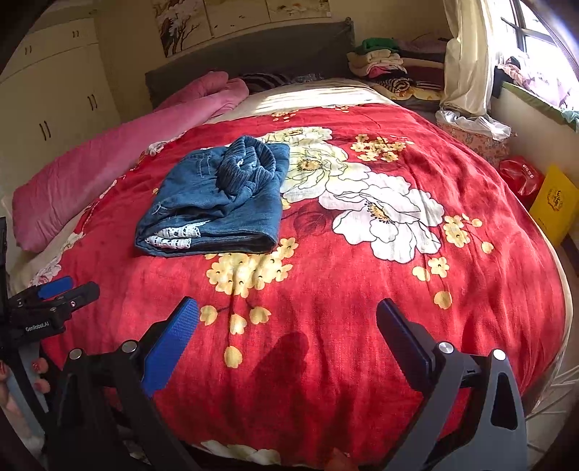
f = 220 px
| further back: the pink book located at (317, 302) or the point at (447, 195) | Not in frame |
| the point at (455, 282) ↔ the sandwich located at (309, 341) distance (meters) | Can't see any sandwich |
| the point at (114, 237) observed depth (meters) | 0.297 |
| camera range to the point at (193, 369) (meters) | 0.147 |
